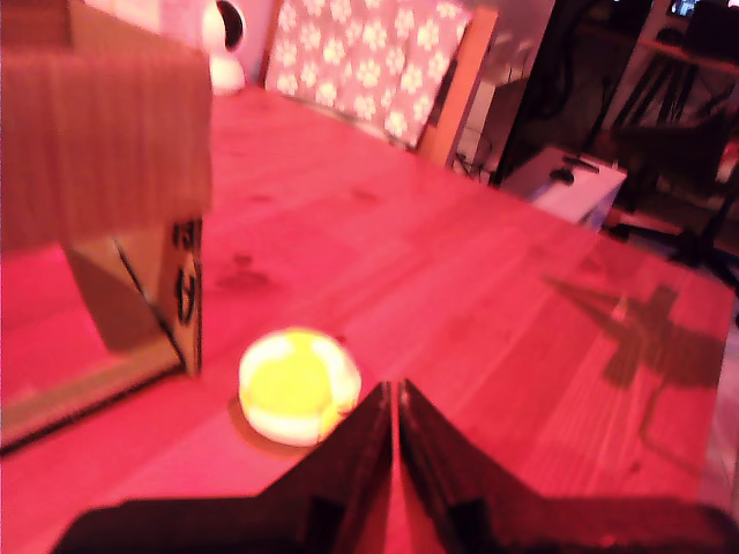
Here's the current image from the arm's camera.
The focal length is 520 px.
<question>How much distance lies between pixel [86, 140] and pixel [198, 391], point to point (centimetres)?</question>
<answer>approx. 15.0 centimetres</answer>
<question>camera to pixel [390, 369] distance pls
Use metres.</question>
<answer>approx. 0.330 metres</answer>
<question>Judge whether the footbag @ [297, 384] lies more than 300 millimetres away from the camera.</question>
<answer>no</answer>
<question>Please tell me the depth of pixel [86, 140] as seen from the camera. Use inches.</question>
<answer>approx. 7.4 inches</answer>
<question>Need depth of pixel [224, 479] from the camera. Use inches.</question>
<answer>approx. 9.8 inches</answer>
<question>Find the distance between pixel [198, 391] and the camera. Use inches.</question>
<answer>approx. 11.3 inches</answer>
